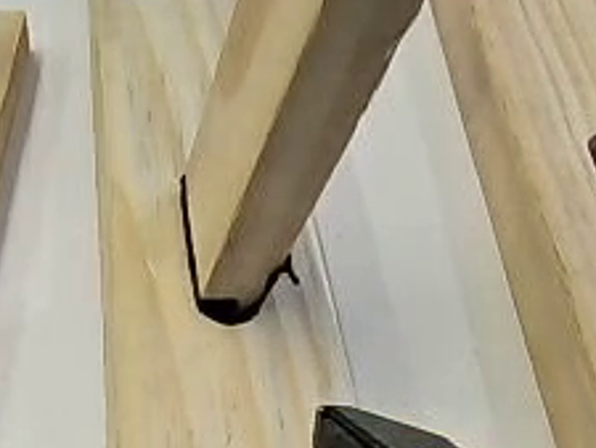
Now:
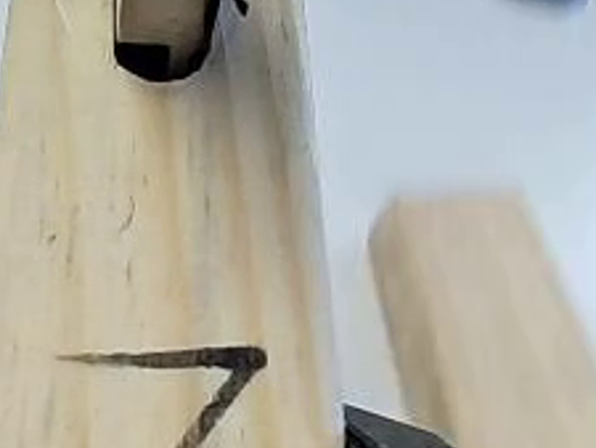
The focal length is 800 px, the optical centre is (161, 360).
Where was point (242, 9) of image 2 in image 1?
moved
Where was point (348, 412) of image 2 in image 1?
on the gripper
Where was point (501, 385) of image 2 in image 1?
[539, 28]
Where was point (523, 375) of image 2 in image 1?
[562, 17]
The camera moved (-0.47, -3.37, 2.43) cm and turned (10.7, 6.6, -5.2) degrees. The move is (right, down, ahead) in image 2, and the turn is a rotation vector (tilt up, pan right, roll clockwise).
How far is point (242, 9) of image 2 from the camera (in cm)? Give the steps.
Match in image 1: it moved, so can't triangulate
Estimated depth ≈ 10.9 cm
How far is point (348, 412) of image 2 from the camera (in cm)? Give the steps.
Match in image 1: it moves with the camera, so can't triangulate
Estimated depth ≈ 9.4 cm
